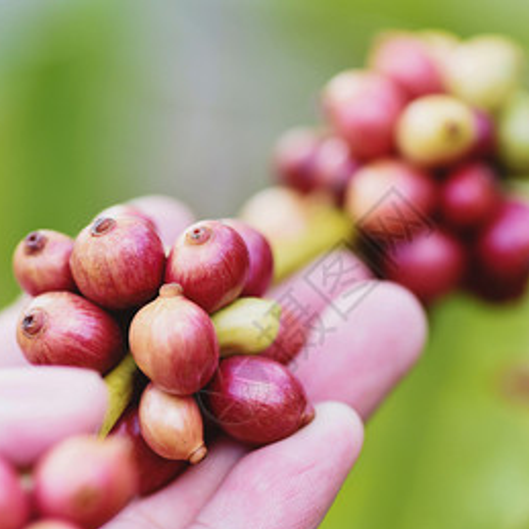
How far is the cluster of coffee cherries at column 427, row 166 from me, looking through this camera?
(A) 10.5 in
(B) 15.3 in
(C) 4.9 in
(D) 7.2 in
A
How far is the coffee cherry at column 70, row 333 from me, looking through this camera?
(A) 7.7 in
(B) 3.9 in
A
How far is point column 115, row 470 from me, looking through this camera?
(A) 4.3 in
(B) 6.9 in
B
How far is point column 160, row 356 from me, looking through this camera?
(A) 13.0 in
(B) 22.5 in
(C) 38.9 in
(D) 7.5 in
D
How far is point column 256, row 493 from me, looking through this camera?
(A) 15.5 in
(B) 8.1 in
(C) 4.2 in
B
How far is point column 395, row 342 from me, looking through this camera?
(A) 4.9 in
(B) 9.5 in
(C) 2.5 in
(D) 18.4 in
B
